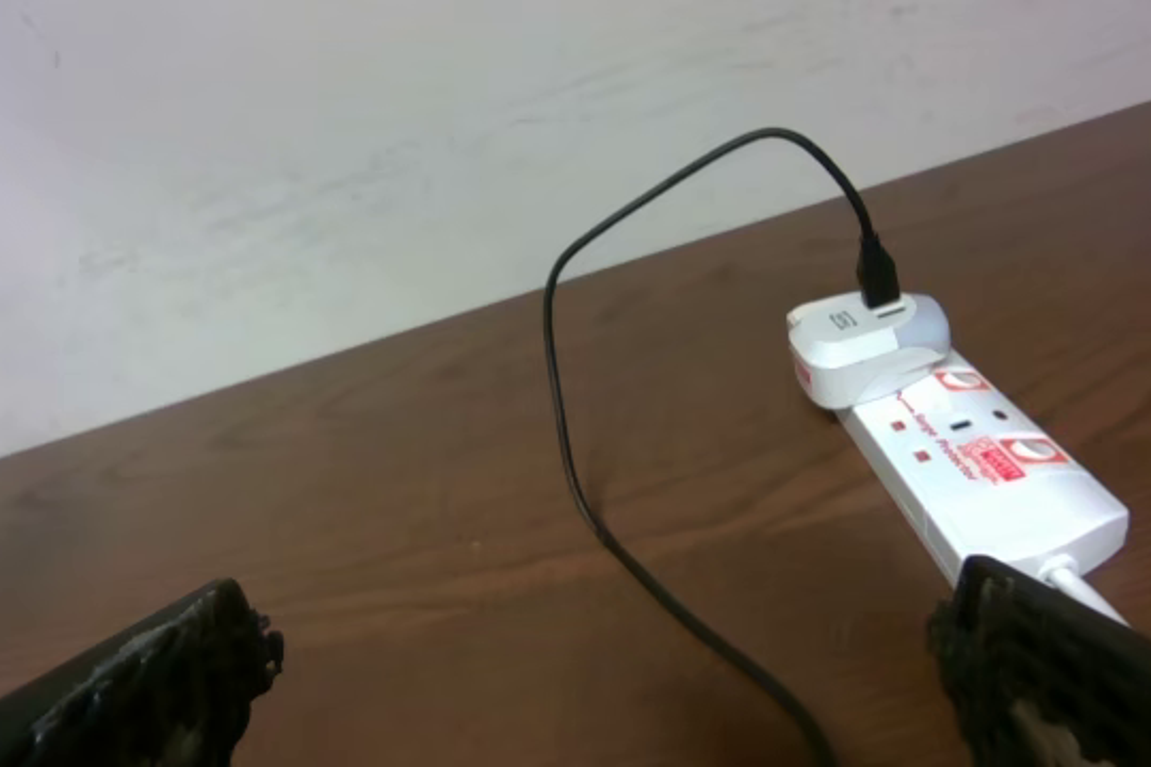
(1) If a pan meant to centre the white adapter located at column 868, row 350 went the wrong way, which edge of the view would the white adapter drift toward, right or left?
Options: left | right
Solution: right
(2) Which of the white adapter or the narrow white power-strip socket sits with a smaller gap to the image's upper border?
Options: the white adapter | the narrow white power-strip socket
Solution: the white adapter
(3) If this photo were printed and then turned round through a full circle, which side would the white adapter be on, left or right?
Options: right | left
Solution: right
